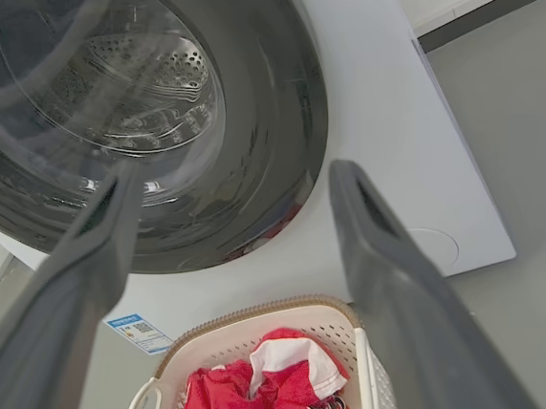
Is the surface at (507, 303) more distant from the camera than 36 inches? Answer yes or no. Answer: No
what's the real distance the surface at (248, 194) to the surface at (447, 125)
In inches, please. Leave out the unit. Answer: 8.3
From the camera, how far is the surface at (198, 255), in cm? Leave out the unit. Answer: 57.7
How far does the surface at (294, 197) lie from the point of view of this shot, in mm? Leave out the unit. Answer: 485
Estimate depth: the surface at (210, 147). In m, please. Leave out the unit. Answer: 0.522
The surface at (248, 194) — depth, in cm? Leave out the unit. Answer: 49.7
